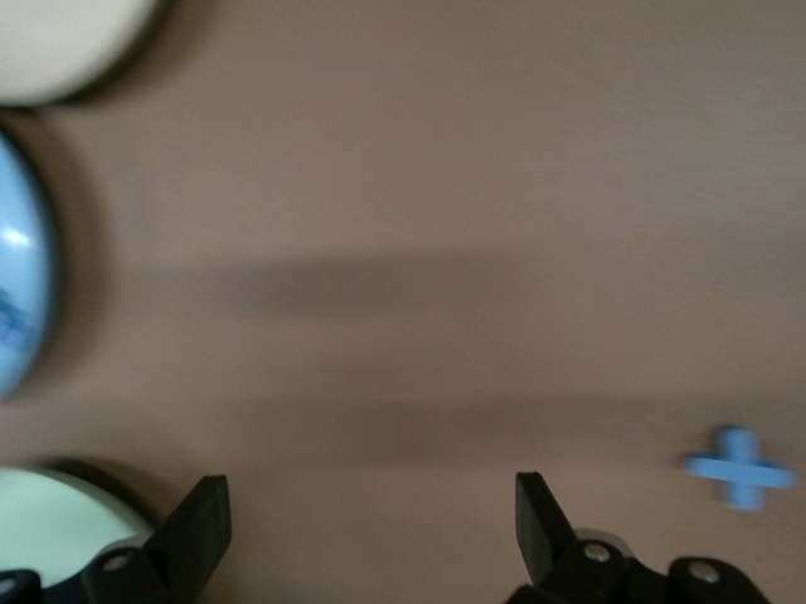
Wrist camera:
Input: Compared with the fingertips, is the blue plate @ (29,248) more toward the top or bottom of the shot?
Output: Top.
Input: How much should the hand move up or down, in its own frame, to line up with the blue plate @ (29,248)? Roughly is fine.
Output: Up by 0.08 meters.
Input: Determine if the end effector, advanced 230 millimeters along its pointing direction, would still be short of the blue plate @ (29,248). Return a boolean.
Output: False
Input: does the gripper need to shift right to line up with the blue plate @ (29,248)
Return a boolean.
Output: False
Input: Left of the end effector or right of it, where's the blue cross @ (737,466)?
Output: Right.
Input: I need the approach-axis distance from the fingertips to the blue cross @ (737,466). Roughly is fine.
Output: About 0.05 meters.
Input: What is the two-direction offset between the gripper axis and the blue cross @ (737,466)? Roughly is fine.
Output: Right by 0.16 meters, then down by 0.02 meters.
